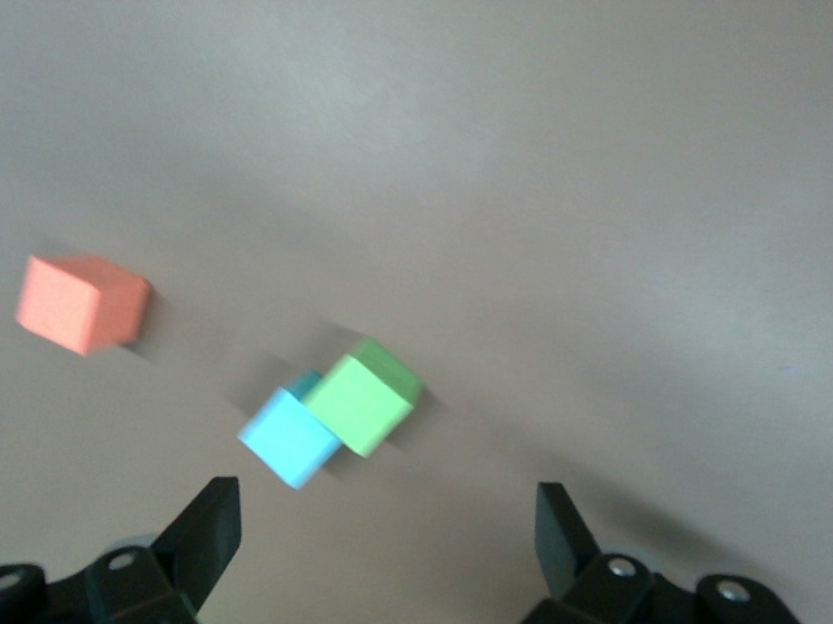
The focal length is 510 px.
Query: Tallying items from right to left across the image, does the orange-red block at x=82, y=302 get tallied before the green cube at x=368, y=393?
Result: no
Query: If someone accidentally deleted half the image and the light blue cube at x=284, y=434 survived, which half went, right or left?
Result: right
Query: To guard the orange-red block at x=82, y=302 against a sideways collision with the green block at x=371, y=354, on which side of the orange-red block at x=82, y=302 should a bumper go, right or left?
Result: right
